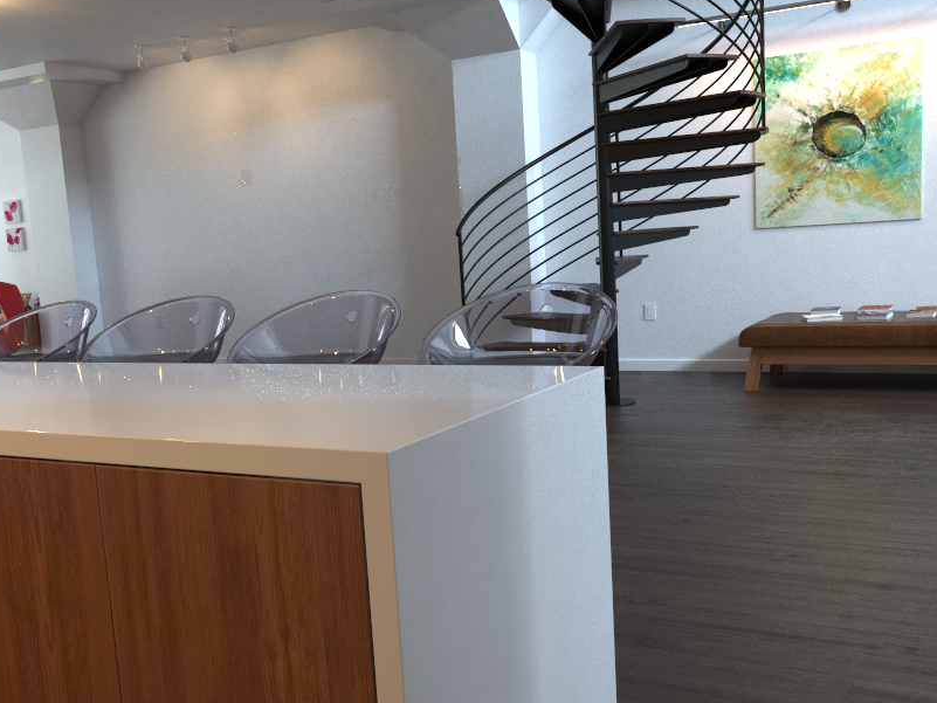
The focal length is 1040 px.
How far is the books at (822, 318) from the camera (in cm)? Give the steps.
Edge pixels: (802, 318), (842, 316)
Real size ~ 26.6 cm
Size in pixels = sqrt((842 - 802)**2 + (318 - 316)**2) = 40 px
Depth = focal length * real size / size in pixels = 1040 * 26.6 / 40 = 691.6 cm
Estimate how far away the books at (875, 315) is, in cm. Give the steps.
Edge pixels: (856, 316), (893, 315)
Real size ~ 24.5 cm
Size in pixels = sqrt((893 - 856)**2 + (316 - 315)**2) = 37 px
Depth = focal length * real size / size in pixels = 1040 * 24.5 / 37 = 688.6 cm
